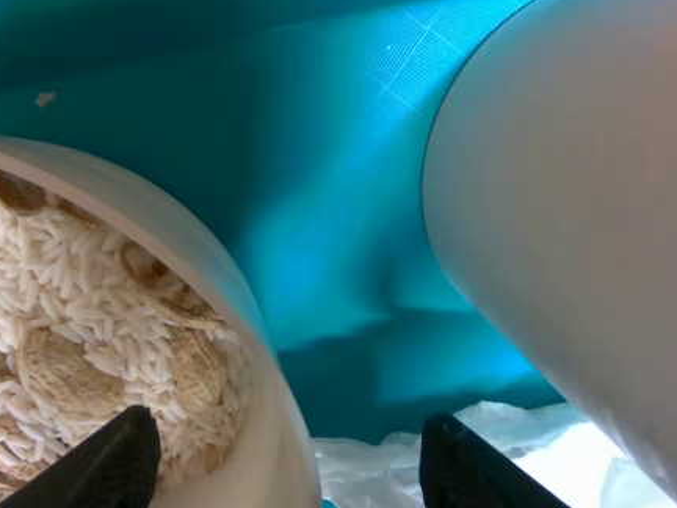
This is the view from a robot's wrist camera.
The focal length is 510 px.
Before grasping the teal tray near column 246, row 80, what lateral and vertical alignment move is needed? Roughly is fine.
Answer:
Slide 0.01 m to the left and 0.06 m up.
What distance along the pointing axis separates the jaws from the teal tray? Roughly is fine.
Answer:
Close to 0.03 m.
